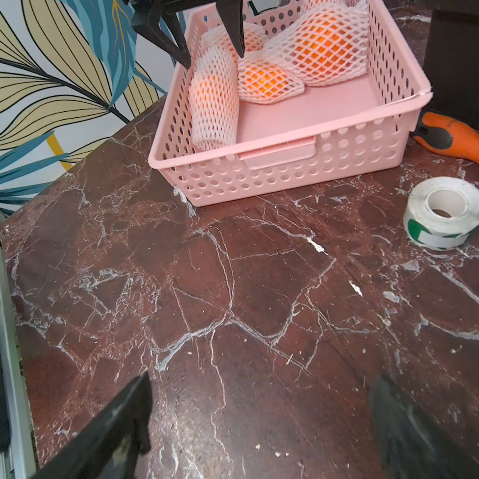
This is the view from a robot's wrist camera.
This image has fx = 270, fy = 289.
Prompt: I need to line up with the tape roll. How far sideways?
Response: 158 mm right

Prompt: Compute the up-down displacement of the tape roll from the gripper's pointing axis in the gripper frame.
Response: 16 mm up

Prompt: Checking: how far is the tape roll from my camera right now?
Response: approx. 224 mm

